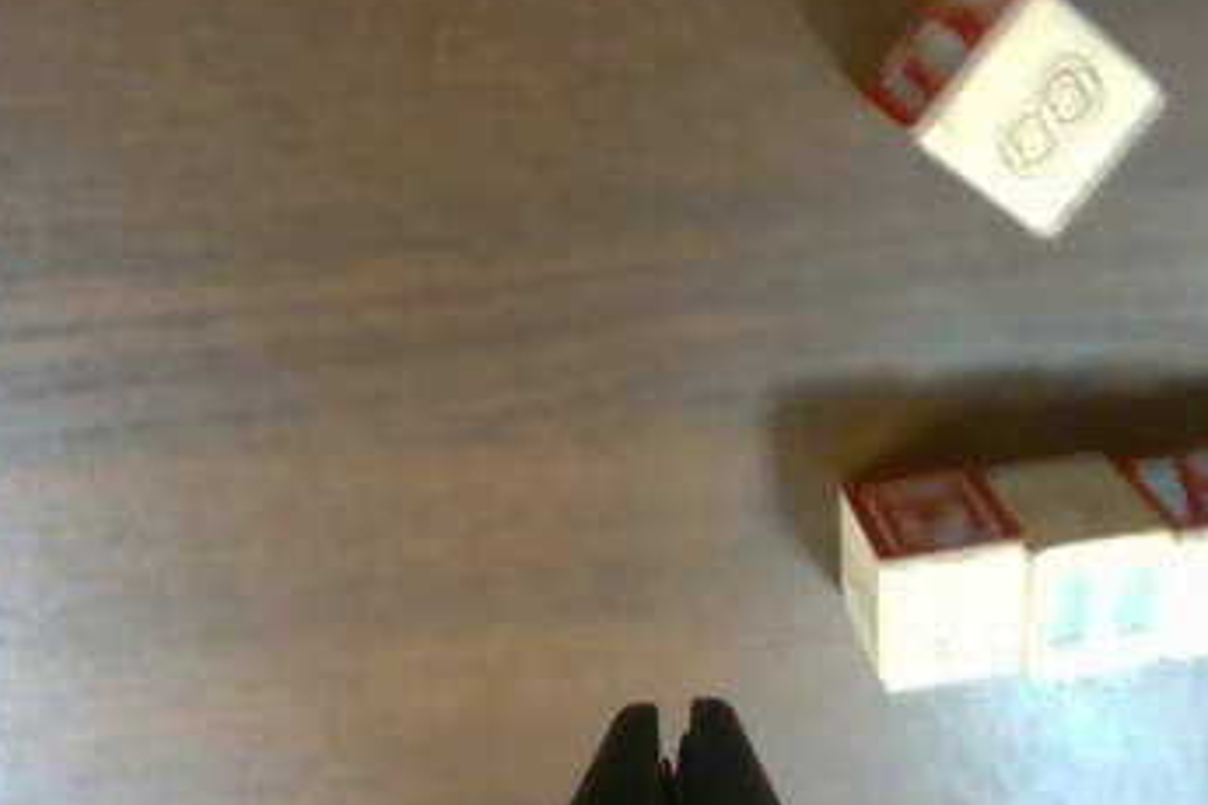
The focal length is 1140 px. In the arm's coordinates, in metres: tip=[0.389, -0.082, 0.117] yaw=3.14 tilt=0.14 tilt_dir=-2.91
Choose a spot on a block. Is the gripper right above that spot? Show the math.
Block: pixel (1006, 82)
Going straight down, the gripper lands at: (589, 262)
Error right in the image ~ 0.063 m
Error up in the image ~ 0.037 m
Image right, in the arm's axes = (cos(yaw), sin(yaw)) = (cos(3.14), sin(3.14)) = (-1.000, 0.002)
Image up, in the arm's axes = (-sin(yaw), cos(yaw)) = (-0.002, -1.000)
Move = error right * image right + error up * image up = 0.063 * (-1.000, 0.002) + 0.037 * (-0.002, -1.000) = (-0.063, -0.037) m
Target = tip + move = (0.389, -0.082) + (-0.063, -0.037) = (0.326, -0.119) m
Distance to move = sqrt((-0.063)**2 + (-0.037)**2) = 0.073 m
Lined up (within 0.02 m)? 0.073 >= 0.02, so no
